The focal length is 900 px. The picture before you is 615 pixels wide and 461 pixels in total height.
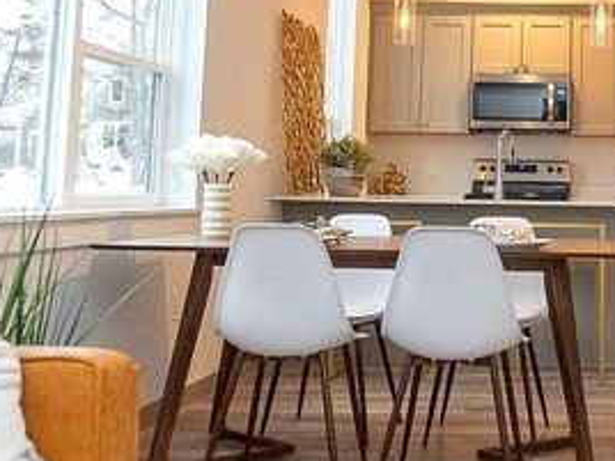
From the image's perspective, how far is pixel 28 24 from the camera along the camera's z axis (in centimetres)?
318

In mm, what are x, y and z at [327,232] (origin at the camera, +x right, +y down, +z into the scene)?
(74, 12, 3288)

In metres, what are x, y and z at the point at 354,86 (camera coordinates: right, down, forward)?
(0.38, -1.15, 7.25)

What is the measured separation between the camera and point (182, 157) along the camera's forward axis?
3.30 meters

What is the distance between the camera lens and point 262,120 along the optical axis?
5.11 metres

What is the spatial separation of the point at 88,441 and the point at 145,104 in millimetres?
3009

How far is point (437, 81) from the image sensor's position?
754 cm

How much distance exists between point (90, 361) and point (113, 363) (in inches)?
1.4

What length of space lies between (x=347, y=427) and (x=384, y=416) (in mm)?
248

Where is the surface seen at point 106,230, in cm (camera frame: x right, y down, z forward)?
(-76, 0, 345)

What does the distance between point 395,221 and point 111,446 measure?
4194mm

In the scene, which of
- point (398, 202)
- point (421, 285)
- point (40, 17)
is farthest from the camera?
point (398, 202)

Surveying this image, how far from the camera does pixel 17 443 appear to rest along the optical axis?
1.18 m

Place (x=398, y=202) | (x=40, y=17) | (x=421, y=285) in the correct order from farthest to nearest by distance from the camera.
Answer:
1. (x=398, y=202)
2. (x=40, y=17)
3. (x=421, y=285)

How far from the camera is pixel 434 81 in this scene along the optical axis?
7.54 metres

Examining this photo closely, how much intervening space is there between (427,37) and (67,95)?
15.6 ft

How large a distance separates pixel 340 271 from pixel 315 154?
2040 mm

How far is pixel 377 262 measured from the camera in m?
2.87

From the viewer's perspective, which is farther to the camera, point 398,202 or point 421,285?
point 398,202

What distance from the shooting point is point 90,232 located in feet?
10.9

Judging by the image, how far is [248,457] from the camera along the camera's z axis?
3.10 m

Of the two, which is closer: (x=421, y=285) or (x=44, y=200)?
(x=421, y=285)
